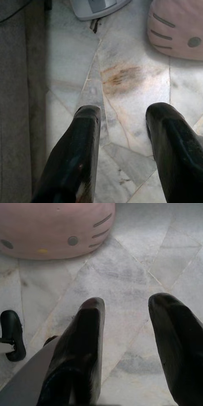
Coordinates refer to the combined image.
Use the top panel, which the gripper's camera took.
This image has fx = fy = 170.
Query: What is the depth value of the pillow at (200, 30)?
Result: 16.2 inches
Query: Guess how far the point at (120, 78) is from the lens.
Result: 25.5 inches
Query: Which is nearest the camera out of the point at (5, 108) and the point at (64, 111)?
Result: the point at (5, 108)
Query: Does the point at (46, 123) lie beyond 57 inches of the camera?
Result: nope
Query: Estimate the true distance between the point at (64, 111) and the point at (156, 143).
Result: 24.8 inches
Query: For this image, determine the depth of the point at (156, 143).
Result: 3.3 inches
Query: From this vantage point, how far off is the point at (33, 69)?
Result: 20.4 inches
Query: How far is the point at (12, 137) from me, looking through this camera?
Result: 15.0 inches
